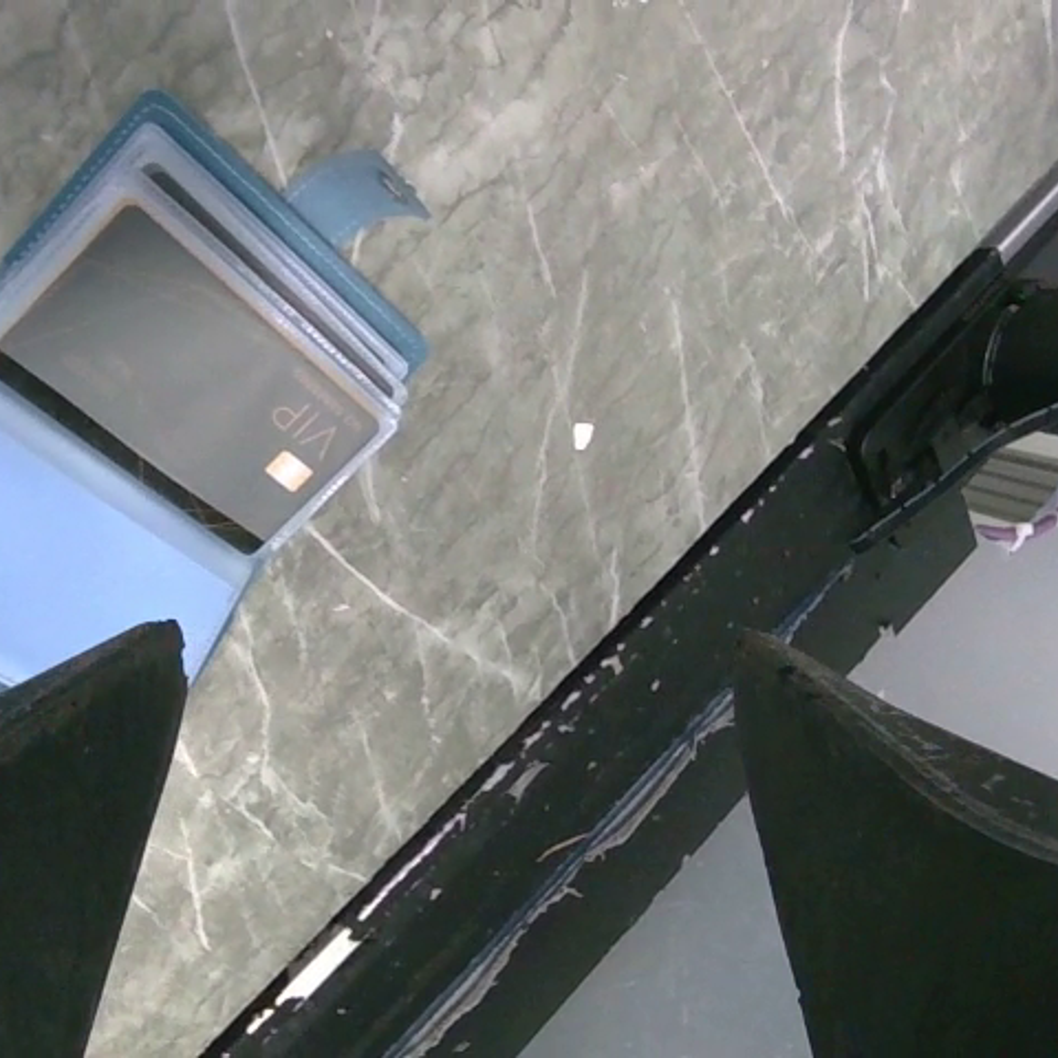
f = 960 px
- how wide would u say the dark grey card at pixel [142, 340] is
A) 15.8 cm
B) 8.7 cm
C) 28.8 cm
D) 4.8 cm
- D
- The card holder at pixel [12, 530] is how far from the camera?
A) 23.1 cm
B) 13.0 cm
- A
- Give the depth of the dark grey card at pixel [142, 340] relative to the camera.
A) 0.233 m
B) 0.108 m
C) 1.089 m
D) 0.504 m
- A
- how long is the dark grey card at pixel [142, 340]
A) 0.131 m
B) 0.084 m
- B
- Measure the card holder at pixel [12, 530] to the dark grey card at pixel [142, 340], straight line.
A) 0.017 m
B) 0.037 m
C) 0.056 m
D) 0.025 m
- C
